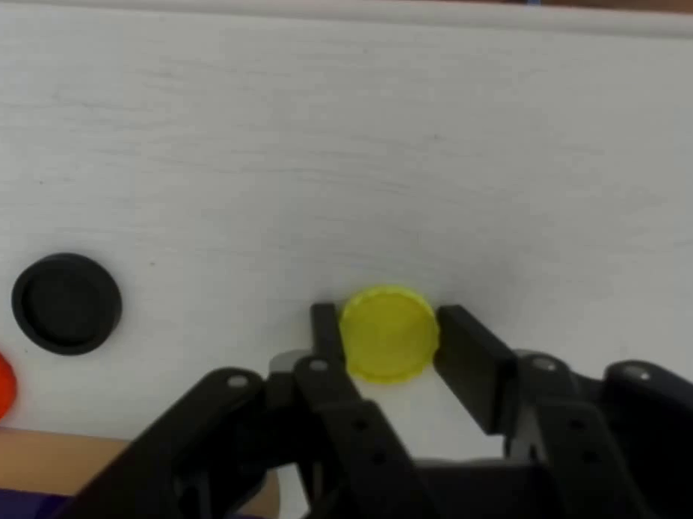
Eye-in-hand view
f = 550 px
### Camera distance of the white tabletop located at <262, 149> (meters)? Roughly is fine.
0.16

### Camera distance of the black disc located at <66, 303> (meters)? Roughly is fine.
0.17

### Determine the physical width of the black disc located at <66, 303>. Answer in meters. Roughly is fine.
0.03

### How much is the distance from the white tabletop located at <262, 149> to the black disc located at <66, 303> (meters)? Roughly is fine.
0.08

